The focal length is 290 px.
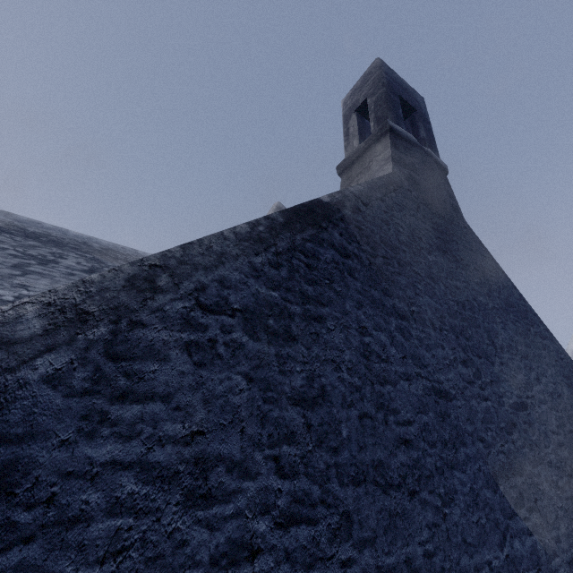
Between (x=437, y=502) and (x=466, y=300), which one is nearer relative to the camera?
(x=437, y=502)

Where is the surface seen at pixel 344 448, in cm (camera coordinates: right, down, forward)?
(43, 119, 211)

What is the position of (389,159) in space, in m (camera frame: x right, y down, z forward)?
(1.72, -2.11, 4.76)

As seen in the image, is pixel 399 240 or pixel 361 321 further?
pixel 399 240

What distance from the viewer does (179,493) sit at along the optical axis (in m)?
1.43

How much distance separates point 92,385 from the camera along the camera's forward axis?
1.38m

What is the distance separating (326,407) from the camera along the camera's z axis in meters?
2.14

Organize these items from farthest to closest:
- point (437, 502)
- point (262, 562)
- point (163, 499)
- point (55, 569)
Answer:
point (437, 502), point (262, 562), point (163, 499), point (55, 569)

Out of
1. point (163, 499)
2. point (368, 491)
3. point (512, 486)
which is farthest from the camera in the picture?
point (512, 486)

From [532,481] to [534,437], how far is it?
1.95 ft

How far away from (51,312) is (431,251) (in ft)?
14.3

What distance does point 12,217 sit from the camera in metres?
6.99

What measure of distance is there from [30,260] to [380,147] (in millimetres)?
6745

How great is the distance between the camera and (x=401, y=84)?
646 centimetres

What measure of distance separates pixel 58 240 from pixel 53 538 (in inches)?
301

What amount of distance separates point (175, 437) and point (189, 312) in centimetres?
68

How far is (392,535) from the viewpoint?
2104 millimetres

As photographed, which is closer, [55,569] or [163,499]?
[55,569]

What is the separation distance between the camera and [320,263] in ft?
8.73

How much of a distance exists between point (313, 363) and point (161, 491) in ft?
4.02

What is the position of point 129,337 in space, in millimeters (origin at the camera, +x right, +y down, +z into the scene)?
(-841, 276, 1534)

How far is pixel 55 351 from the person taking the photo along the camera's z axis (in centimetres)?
134

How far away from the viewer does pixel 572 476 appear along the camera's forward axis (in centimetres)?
395
